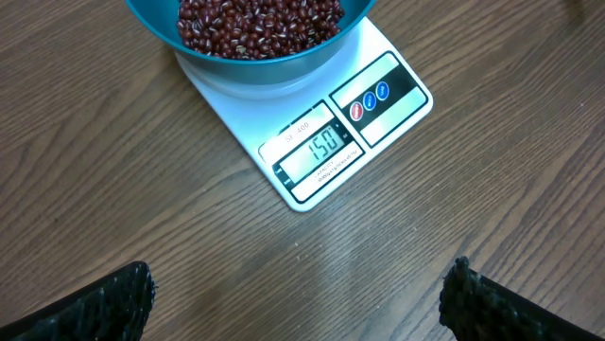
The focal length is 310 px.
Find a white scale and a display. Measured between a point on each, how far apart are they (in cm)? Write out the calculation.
White scale: pixel (314, 124), depth ~ 24.6 cm
Display: pixel (314, 152), depth ~ 24.5 cm
Gap across the image ~ 2.2 cm
Depth gap = 24.6 - 24.5 = 0.1 cm
Total distance = sqrt(gap across the image**2 + depth gap**2) = sqrt(2.2**2 + 0.1**2) = 2.2 cm
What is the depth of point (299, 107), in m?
0.247
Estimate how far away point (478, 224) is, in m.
0.254
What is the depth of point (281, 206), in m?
0.252
